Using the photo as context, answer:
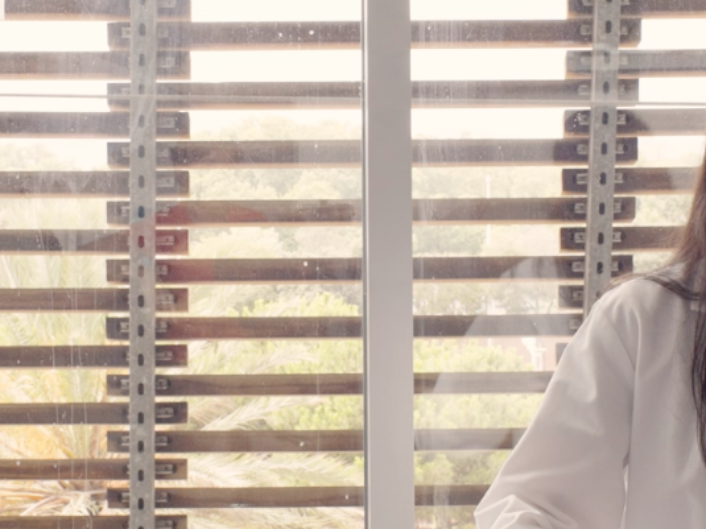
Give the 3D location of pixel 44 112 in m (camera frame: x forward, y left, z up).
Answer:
(1.83, 0.49, 0.24)

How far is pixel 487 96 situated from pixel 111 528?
92 cm

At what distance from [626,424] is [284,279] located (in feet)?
2.26

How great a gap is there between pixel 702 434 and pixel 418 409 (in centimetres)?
59

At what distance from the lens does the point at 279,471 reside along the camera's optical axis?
1905mm

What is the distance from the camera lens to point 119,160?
6.06 ft

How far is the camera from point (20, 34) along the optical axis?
5.97 ft

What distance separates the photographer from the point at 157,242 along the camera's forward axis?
1.87 m

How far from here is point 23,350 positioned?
1.89 m

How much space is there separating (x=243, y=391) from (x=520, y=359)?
45cm

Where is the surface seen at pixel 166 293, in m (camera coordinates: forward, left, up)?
(1.88, 0.30, -0.05)

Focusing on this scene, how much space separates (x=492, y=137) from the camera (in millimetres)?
1788

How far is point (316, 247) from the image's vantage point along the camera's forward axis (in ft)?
6.12

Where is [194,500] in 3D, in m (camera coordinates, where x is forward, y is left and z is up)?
(1.91, 0.26, -0.38)

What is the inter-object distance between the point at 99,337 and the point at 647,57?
38.4 inches

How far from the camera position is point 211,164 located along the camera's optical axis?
1.85 metres

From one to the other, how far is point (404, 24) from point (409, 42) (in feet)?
0.10

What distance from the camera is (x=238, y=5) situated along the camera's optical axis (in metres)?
1.82
